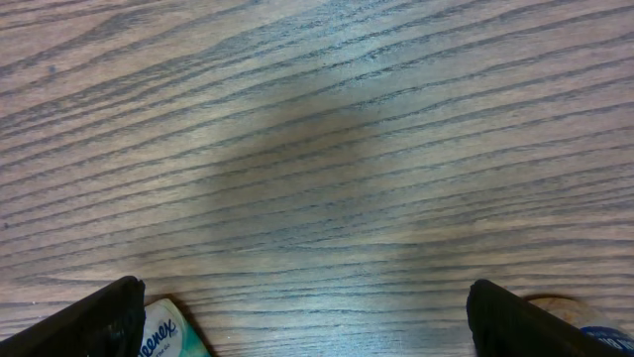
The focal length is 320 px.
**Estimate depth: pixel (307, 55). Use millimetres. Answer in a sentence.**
Pixel (307, 55) is at a depth of 143 millimetres.

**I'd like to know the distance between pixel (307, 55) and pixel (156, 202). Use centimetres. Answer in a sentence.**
Pixel (307, 55) and pixel (156, 202) are 10.3 centimetres apart.

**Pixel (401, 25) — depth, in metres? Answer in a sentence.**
From where the picture was taken, pixel (401, 25) is about 0.139 metres away.

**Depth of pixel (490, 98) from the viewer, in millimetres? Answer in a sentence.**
Pixel (490, 98) sits 143 millimetres from the camera.

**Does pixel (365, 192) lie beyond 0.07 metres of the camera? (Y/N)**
Y.

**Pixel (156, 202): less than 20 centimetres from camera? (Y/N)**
Y.

